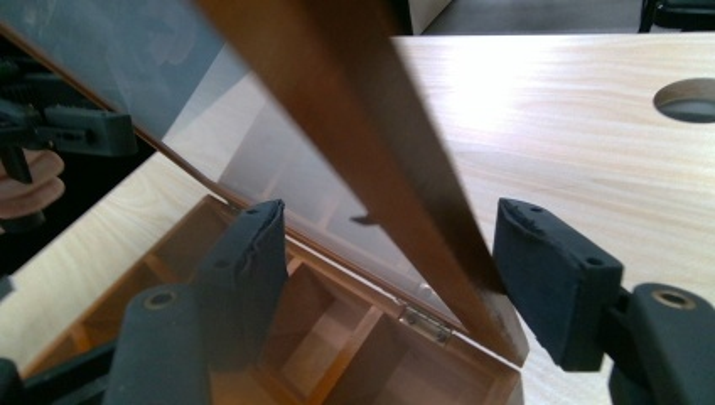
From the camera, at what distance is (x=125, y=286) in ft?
0.90

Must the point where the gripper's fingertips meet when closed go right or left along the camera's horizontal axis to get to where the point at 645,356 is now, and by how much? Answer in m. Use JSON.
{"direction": "right", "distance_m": 0.035}

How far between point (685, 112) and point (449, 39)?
0.25 meters

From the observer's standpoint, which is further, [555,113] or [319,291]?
[555,113]

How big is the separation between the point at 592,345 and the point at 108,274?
1.418 feet

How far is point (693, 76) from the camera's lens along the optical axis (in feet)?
0.87

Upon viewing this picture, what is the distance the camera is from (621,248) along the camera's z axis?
0.21m

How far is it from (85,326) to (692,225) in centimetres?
38.8

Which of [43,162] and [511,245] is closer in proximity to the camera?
[511,245]

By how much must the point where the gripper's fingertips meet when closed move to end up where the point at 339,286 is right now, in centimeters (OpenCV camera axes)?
(-1.9, 4.1, 9.7)

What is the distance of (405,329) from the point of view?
0.595 ft

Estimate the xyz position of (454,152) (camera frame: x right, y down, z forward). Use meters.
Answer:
(0.081, -0.041, 0.304)

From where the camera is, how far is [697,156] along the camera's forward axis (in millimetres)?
226

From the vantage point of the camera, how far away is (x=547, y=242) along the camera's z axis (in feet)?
0.25

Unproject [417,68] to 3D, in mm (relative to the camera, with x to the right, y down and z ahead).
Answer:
(68, -150, 411)

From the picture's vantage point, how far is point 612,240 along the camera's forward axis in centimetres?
21.1

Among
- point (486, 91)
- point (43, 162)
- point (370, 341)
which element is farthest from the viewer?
point (486, 91)

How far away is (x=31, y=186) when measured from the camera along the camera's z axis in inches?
9.80

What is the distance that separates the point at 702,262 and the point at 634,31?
52.60 inches

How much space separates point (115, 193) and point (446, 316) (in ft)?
1.61

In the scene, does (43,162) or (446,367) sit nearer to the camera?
(446,367)

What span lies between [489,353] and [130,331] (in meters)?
0.14

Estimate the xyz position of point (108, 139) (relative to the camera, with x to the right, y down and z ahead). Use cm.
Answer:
(-13.3, -3.4, 19.5)

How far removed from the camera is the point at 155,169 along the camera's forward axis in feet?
1.62

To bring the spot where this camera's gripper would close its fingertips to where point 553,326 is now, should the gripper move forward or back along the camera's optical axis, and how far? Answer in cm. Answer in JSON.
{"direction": "back", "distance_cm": 3.9}

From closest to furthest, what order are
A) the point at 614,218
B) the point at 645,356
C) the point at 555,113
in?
the point at 645,356
the point at 614,218
the point at 555,113

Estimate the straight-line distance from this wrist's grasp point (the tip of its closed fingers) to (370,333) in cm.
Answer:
9.0
